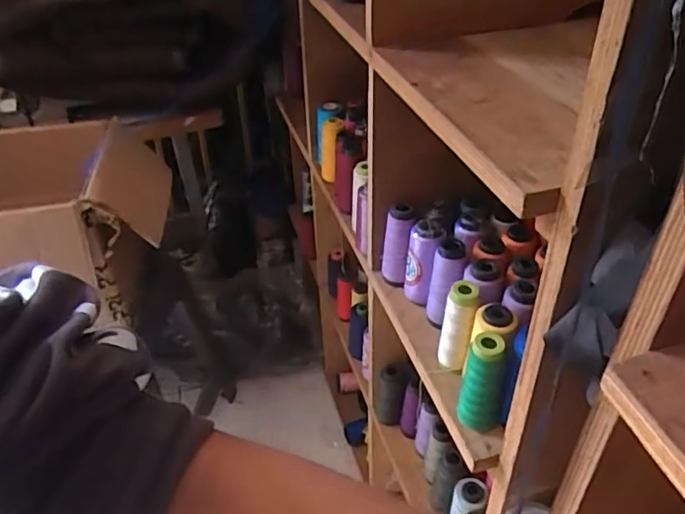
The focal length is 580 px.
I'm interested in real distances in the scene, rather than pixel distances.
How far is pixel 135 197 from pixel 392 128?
50.2 cm

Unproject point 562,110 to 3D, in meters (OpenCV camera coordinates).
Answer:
(0.192, -0.128, 0.501)

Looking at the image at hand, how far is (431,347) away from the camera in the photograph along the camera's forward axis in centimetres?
71.4

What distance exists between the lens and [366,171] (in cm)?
82.7

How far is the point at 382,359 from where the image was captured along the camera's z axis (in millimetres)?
901

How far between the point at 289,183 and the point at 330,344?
1.493ft

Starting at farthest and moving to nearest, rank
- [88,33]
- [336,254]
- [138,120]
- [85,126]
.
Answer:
[336,254] → [138,120] → [85,126] → [88,33]

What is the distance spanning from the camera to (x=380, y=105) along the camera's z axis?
682mm

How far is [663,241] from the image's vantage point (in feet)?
0.995

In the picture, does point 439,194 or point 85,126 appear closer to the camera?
point 439,194

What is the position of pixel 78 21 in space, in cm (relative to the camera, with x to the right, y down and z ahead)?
(-37.9, -33.9, 83.9)

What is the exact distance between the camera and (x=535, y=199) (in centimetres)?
40.1

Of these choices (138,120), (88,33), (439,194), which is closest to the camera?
(439,194)

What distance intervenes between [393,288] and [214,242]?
1.023 m

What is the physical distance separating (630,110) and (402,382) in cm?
65.4

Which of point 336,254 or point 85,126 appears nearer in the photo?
point 85,126

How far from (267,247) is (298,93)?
0.519m

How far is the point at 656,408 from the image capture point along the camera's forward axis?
0.999 ft

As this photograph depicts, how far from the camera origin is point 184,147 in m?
1.361

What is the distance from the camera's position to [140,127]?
3.573 ft

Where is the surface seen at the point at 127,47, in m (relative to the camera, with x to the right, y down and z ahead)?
(-0.334, -0.326, 0.908)

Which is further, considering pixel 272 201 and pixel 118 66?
pixel 272 201

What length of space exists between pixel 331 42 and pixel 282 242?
2.560 ft
